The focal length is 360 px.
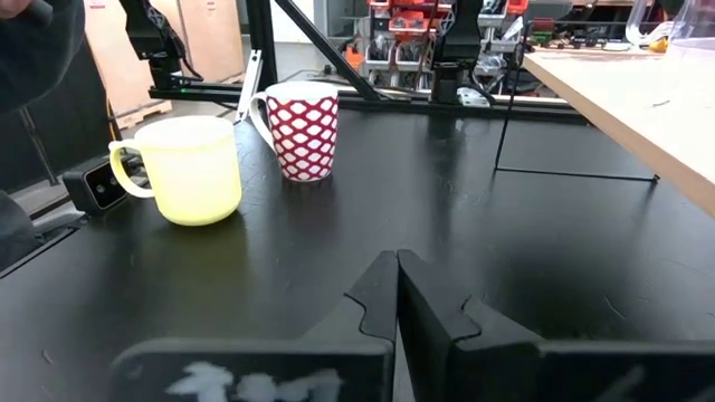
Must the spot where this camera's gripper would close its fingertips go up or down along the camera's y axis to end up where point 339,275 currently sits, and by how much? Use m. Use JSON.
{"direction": "down", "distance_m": 0.045}

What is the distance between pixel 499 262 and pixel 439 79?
0.465m

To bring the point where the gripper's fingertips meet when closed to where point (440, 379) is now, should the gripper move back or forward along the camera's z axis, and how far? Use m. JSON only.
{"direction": "back", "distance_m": 0.047}

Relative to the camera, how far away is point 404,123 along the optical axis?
2.188 ft

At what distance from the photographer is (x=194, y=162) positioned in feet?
1.064

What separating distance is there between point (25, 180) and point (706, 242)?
8.620 feet

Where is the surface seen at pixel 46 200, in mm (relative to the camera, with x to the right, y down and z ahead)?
(-1777, -8, 2025)

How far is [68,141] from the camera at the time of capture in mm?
2103

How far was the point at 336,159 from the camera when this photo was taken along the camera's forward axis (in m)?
0.523

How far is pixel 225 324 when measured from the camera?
0.263 metres

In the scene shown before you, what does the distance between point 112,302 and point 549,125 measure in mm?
696

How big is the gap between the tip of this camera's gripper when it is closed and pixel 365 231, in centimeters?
25.7

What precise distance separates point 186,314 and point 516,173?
42.5cm

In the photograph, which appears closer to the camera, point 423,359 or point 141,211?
point 423,359

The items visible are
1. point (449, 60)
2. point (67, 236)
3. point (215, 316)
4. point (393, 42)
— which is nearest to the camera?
point (215, 316)

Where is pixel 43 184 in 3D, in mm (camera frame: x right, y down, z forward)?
(-1772, -95, 1997)

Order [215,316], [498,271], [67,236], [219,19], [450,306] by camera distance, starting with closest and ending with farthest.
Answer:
[450,306], [215,316], [498,271], [67,236], [219,19]

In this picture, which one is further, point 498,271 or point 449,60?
point 449,60

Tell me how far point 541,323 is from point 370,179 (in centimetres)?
26.3

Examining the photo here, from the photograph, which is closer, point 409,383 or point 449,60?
point 409,383

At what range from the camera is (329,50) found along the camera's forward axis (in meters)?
0.705

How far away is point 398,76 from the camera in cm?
235.2

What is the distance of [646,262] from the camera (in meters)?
0.325

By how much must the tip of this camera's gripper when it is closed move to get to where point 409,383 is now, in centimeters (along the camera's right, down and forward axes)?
(2.1, 9.6, 11.6)

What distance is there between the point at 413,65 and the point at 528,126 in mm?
1756

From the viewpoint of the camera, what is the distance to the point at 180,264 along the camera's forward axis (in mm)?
321

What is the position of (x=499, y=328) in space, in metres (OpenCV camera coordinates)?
(0.023, 0.021, 0.059)
